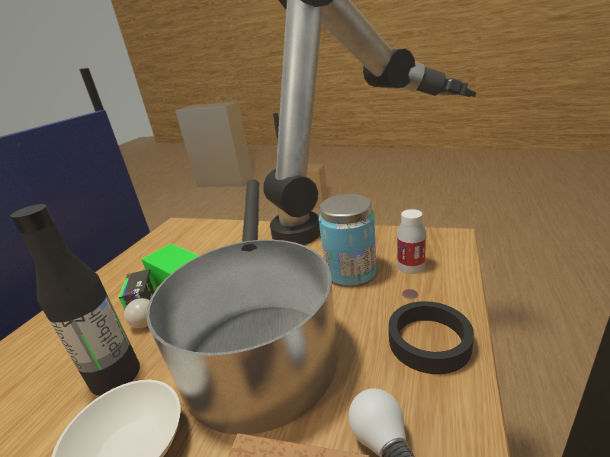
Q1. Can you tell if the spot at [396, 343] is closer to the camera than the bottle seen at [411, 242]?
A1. yep

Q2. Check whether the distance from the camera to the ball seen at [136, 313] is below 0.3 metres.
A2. nope

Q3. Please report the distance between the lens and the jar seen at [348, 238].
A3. 0.514 metres

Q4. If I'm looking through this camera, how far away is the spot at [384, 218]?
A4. 2.346 metres

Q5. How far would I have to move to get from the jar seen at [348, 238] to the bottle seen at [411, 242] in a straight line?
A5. 0.101 metres

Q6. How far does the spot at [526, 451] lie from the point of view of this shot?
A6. 1.003 metres

